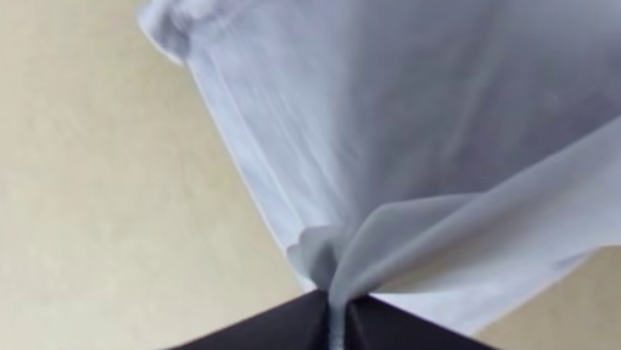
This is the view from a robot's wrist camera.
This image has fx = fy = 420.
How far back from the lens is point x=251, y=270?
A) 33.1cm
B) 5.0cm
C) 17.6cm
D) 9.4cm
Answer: C
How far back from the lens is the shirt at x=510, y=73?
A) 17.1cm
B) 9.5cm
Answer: A
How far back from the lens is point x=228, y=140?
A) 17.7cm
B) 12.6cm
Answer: A
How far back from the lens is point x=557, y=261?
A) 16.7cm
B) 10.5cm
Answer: A
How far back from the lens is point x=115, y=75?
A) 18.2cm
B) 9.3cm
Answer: A
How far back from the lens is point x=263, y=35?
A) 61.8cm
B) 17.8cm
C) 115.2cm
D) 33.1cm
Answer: B
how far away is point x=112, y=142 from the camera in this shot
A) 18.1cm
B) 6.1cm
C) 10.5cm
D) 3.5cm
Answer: A
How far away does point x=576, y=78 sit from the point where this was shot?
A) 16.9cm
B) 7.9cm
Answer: A
